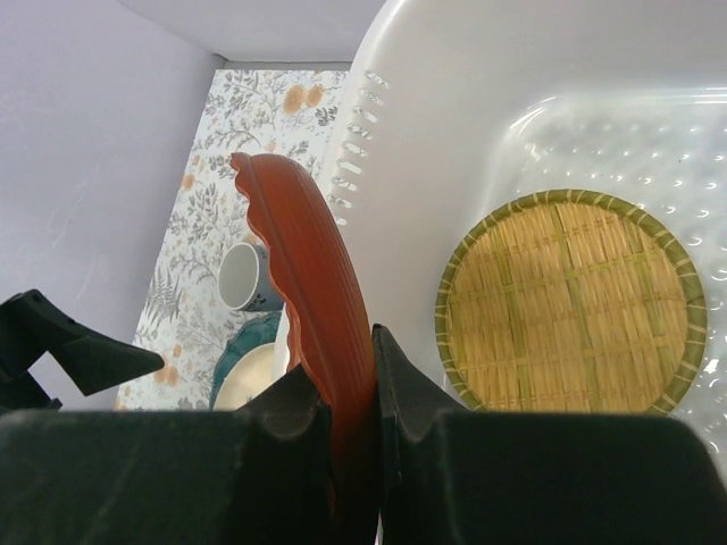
Not the pixel distance, the real one: how far is pixel (237,269) from pixel (453,21)?
29.9 centimeters

camera to pixel (458,221) distance pls
36.9 centimeters

How far off is pixel (192,74) from pixel (225,395)?
55.7 centimeters

Checking: how far is pixel (225,395) from my camera right now?
46.2 centimeters

